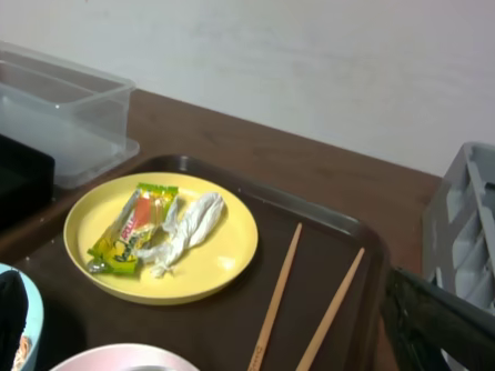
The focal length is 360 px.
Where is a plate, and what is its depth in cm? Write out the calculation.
Pixel: (215, 260)
Edges: (64, 238), (256, 238)
Apparent size = 256 − 64 = 192 px
Physical size ≈ 18.0 cm
Distance from the camera = focal length × physical size / apparent size = 360 × 18.0 / 192 = 33.8 cm
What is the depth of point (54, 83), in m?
0.555
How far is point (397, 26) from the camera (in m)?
0.496
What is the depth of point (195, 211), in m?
0.368
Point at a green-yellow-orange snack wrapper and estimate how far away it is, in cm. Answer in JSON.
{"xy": [131, 230], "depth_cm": 36.0}
